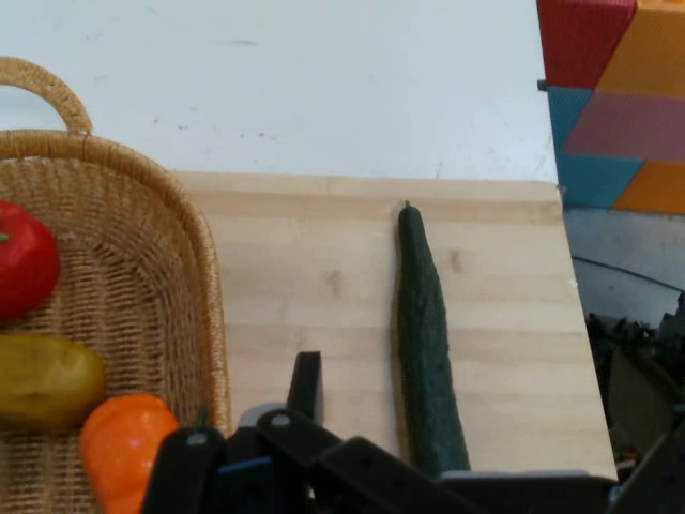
[request] depth of the spot at (142, 269) relative to the spot at (17, 351), how much more
(A) 183 mm (B) 343 mm (C) 98 mm
[reply] C
[request] Depth reading at the cucumber at pixel (426, 343)?
(A) 220 mm (B) 109 mm (C) 447 mm (D) 54 mm
[reply] C
[request] Which is the more distant of the spot at (282, 314) and the spot at (610, 66)?
(A) the spot at (610, 66) (B) the spot at (282, 314)
[reply] A
[request] Find the distance between the spot at (126, 66) and the camera.
(A) 1042 mm (B) 613 mm
[reply] B
[request] distance from camera to the spot at (486, 381)?
(A) 170 mm (B) 280 mm (C) 461 mm (D) 104 mm
[reply] C
